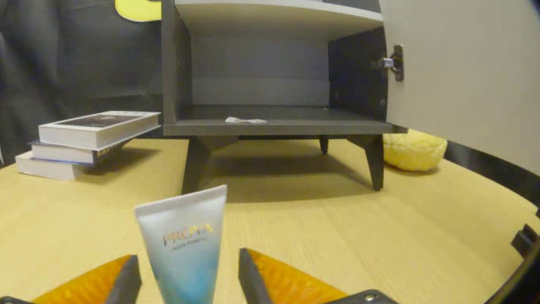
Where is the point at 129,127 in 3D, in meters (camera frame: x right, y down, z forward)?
(-0.294, -0.058, 0.474)

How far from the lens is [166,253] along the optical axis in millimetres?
112

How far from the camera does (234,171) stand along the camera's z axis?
0.533m

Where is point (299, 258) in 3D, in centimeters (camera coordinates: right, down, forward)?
(4.3, 14.0, 27.7)

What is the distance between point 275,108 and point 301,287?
0.497 m

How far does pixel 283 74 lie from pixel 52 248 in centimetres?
61.6

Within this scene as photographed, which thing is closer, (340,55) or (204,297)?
(204,297)

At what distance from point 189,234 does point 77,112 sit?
2.906 feet

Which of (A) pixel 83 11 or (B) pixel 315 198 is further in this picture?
(A) pixel 83 11

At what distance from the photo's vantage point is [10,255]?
15.8cm

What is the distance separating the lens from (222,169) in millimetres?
536

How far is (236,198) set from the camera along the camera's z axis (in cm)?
41.7

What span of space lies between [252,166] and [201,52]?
0.327 m

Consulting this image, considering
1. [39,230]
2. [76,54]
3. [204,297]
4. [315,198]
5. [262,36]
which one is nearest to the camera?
[204,297]

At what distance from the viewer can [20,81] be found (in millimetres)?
570

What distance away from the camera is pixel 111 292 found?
0.279ft

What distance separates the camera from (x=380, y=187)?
465 mm

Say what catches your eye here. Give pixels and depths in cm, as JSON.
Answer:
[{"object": "dark cabinet", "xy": [272, 13], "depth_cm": 35.6}, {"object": "blue-and-white tube", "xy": [186, 261], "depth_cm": 12.0}, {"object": "small white scrap", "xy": [240, 120], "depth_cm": 37.0}]
